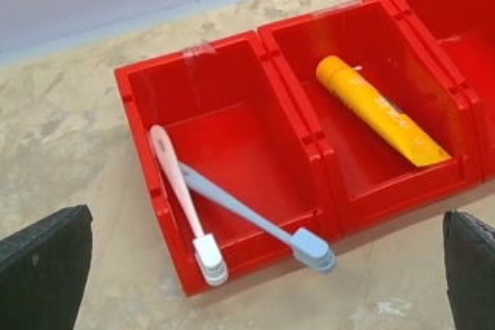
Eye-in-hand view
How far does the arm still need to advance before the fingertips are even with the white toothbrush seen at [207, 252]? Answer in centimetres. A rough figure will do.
12 centimetres

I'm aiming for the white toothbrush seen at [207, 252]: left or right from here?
left

